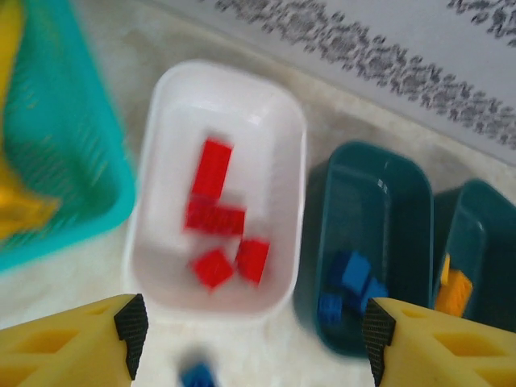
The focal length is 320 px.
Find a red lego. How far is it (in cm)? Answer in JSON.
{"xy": [212, 169], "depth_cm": 34.6}
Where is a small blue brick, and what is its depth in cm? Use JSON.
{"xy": [330, 302], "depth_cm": 37.2}
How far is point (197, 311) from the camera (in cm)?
27.9
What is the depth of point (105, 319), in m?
0.073
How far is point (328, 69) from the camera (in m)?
0.437
